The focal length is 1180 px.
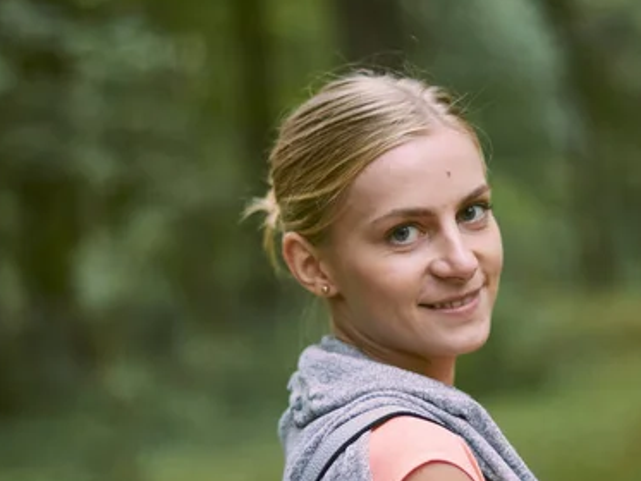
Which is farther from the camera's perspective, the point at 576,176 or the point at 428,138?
the point at 576,176

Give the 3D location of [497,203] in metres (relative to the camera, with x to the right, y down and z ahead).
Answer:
(2.05, -0.43, 13.59)

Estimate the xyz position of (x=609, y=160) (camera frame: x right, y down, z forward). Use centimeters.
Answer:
(565, -156, 2281)

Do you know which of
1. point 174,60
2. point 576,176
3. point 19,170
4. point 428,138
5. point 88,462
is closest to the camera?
point 428,138

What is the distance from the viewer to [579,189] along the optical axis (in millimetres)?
23084

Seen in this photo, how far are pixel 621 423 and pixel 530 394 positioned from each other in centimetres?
152

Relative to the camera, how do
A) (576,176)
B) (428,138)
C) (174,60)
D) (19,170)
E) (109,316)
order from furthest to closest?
(576,176) > (109,316) > (174,60) > (19,170) > (428,138)

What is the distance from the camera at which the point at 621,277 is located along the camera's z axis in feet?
81.8

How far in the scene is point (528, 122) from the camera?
18.3 meters

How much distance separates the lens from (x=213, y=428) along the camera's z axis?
33.2 ft

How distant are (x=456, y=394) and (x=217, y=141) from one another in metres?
15.1

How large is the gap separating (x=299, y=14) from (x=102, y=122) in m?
7.76

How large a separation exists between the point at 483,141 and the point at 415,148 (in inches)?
21.2

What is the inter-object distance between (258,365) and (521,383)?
2.56 metres

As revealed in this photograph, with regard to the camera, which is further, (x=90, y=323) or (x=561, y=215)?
(x=561, y=215)

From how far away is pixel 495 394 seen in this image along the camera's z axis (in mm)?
11120

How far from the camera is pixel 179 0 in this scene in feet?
45.7

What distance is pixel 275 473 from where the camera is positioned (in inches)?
333

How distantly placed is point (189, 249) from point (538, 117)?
21.0 feet

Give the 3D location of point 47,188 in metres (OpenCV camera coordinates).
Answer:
(-2.48, -0.48, 10.90)

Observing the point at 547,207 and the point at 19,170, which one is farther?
the point at 547,207

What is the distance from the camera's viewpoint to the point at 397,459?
1521 mm

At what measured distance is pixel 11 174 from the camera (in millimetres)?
9665
